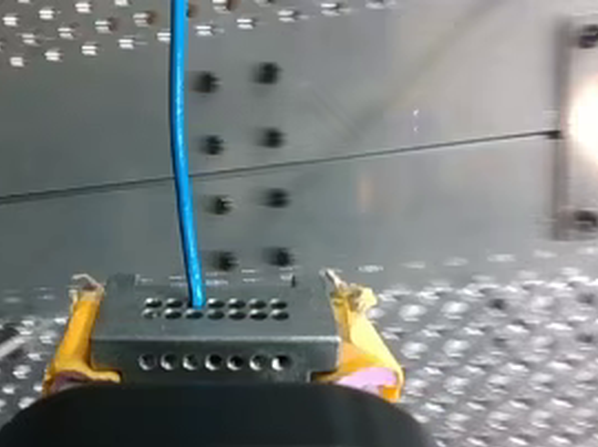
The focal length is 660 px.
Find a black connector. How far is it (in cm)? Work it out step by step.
Location: (211, 341)
Edge pixels: (93, 331), (335, 325)
Span in the image = sqrt((335 - 93)^2 + (331 - 325)^2) = 242 px
True span ≈ 4.1 cm
Depth = focal length * true span / span in the image = 660 * 4.1 / 242 = 11.2 cm
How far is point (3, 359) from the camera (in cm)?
39.0
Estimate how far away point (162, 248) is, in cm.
35.4
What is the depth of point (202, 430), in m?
0.079
